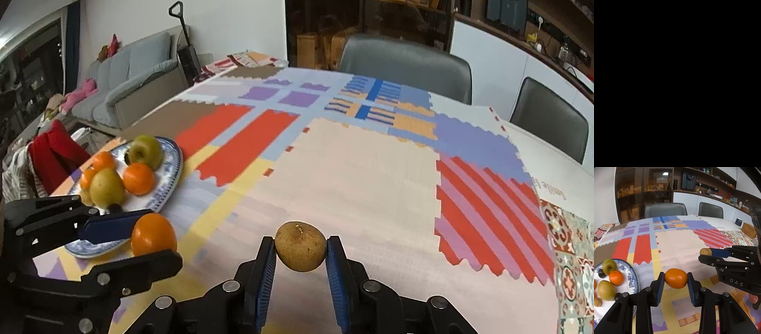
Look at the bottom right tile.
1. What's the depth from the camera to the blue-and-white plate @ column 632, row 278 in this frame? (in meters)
I'd estimate 0.160 m.
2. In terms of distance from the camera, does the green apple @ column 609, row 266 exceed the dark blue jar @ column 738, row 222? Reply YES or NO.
NO
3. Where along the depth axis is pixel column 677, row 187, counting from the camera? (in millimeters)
Somewhere near 1105 mm.
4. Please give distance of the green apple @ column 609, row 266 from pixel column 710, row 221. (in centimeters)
The distance is about 68.1 cm.
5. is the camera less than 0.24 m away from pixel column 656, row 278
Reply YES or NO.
YES
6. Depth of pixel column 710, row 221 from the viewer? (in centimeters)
The camera is 58.0 cm from pixel column 710, row 221.
